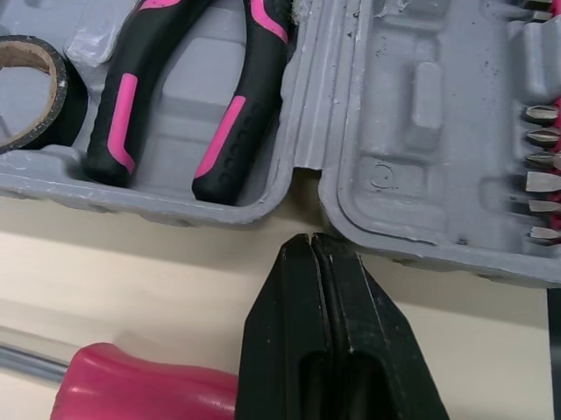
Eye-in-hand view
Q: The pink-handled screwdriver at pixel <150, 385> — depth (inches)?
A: 3.2
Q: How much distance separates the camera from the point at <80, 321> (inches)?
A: 3.8
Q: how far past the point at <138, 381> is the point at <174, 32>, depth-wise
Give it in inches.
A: 1.1
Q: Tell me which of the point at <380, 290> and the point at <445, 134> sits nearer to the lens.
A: point at <380, 290>
